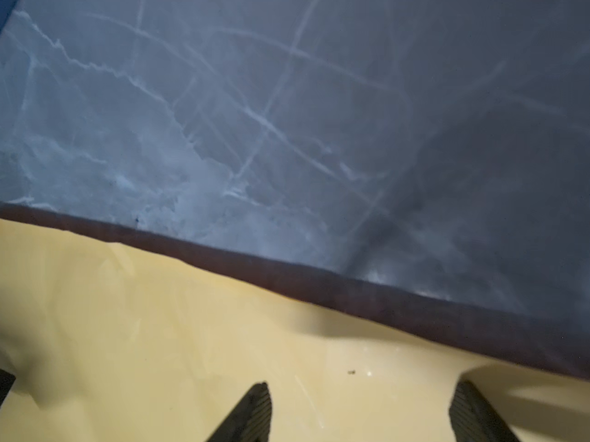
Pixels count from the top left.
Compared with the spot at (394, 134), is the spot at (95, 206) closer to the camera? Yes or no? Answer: no
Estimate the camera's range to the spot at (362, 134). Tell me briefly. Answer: It's roughly 8.0 cm from the lens.
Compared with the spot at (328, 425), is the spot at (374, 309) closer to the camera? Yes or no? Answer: yes
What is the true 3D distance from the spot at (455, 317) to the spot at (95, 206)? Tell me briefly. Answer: About 15.9 cm.
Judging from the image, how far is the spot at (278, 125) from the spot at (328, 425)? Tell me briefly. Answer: 10.8 cm
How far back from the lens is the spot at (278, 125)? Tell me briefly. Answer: Its depth is about 9.4 cm.
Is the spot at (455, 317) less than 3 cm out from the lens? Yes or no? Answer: no
